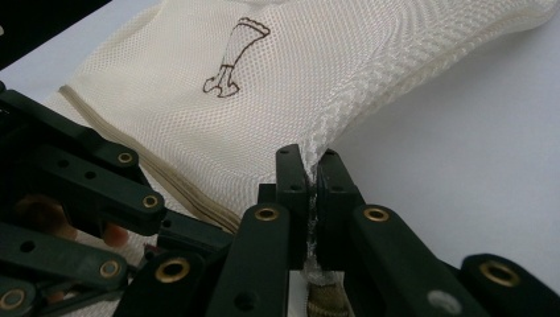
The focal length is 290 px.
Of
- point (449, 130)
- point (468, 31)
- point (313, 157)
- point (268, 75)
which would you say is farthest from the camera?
point (268, 75)

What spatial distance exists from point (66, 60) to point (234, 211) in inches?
14.87

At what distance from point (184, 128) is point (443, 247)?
0.184 m

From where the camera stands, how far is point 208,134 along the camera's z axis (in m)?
0.212

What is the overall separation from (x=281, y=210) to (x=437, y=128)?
141 mm

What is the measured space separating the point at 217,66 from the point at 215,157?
0.330 ft

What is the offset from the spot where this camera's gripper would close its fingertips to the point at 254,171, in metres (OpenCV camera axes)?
(-0.025, 0.002, 0.069)

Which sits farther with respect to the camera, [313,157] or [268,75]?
[268,75]

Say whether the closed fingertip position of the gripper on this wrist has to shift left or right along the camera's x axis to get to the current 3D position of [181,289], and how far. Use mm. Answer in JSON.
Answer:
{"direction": "left", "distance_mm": 26}

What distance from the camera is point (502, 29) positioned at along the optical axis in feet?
0.489

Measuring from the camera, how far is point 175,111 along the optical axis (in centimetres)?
23.8

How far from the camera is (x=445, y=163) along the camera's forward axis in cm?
15.8

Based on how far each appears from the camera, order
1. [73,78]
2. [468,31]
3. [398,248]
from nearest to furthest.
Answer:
[398,248]
[468,31]
[73,78]

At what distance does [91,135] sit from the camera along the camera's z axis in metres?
0.128

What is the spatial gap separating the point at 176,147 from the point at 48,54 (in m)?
0.358

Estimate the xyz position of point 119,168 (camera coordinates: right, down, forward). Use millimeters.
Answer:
(-70, 4, 125)

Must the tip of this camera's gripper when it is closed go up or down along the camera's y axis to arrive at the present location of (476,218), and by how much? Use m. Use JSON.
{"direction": "down", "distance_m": 0.023}

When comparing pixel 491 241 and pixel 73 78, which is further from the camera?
pixel 73 78

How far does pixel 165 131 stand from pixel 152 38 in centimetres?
14.4

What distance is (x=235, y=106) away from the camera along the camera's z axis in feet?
0.732

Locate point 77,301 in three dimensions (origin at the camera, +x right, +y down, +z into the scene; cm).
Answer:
(-6.5, 4.6, 9.1)

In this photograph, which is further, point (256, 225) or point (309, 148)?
point (309, 148)

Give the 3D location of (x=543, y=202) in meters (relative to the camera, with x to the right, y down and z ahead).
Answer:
(0.124, 0.021, 0.134)

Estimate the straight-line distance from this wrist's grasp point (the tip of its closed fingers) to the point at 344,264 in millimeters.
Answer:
40

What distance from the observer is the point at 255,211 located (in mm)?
73

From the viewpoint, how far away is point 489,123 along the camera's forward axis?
0.545 feet

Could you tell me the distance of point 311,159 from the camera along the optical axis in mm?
99
